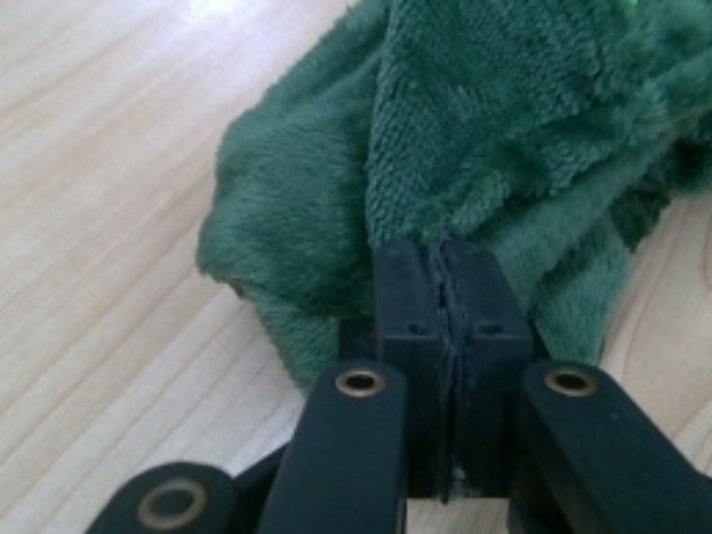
Question: How far away from the viewer does the cloth at pixel (x=512, y=103) sit? Use centimetres. Roughly is fine.
Answer: 10 cm.

Question: How far away from the viewer does the spot at pixel (x=72, y=381) sit? Use centimetres. Roughly is fine.
Answer: 16 cm.

Question: How far away from the viewer does the spot at pixel (x=430, y=527) sit? Use centimetres. Roughly is fine.
Answer: 14 cm.

Question: How far away from the viewer does the spot at pixel (x=688, y=48) sit? Use centimetres. Roughly is fine.
Answer: 12 cm.

